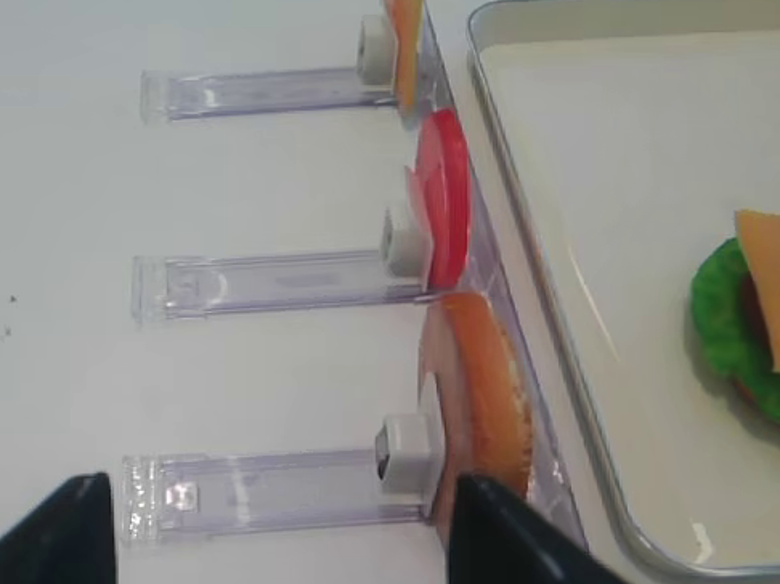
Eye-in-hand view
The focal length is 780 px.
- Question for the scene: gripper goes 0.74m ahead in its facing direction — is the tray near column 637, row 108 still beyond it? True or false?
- false
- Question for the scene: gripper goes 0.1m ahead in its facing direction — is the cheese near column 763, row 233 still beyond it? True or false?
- true
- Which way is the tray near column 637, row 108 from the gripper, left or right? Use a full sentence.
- The tray near column 637, row 108 is positioned to the gripper's right.
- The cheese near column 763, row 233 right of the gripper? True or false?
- true
